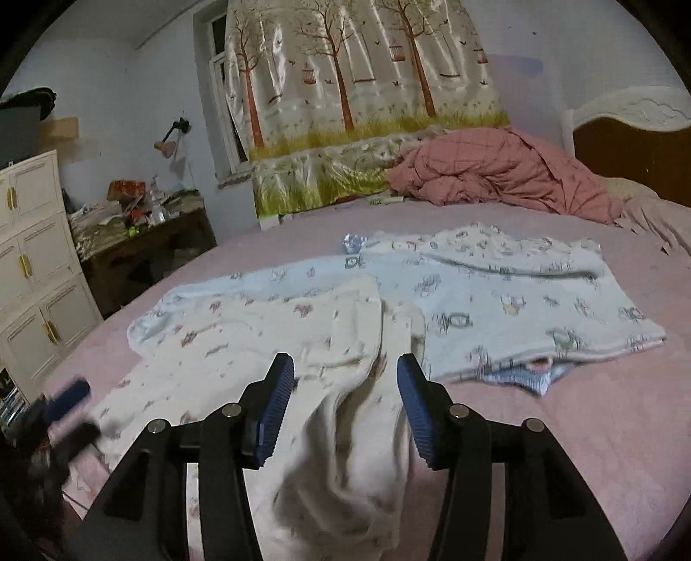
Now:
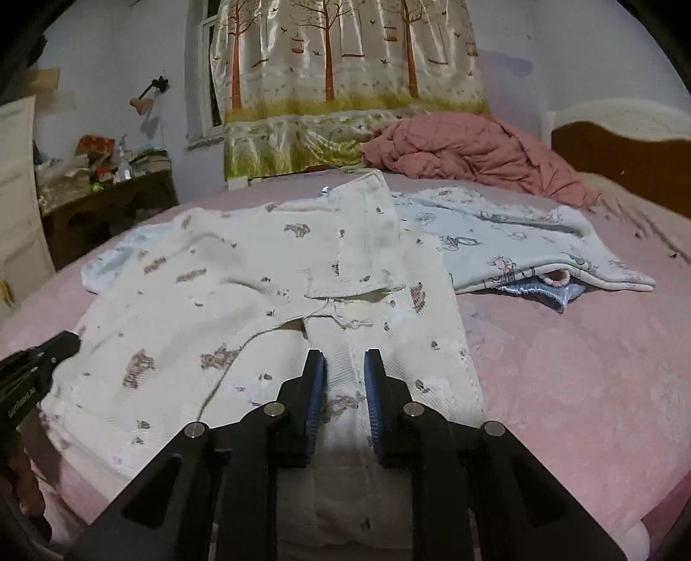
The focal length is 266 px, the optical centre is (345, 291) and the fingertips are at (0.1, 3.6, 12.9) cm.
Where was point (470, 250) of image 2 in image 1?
[455, 339]
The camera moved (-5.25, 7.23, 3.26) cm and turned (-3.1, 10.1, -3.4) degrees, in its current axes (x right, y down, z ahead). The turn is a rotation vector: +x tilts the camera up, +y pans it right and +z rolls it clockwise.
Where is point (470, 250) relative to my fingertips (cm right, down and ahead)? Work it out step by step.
Match in image 1: (455, 339)
Lens distortion: too large to triangulate
Estimated depth ≈ 22.2 cm
Right of the camera ≈ 11.3 cm
Down from the camera ≈ -3.7 cm
From the fingertips = (right, down, depth) - fingertips = (11.3, -3.7, 22.2) - (0.1, 3.6, 12.9) = (11.2, -7.3, 9.3) cm
Is that point where the fingertips would close? no
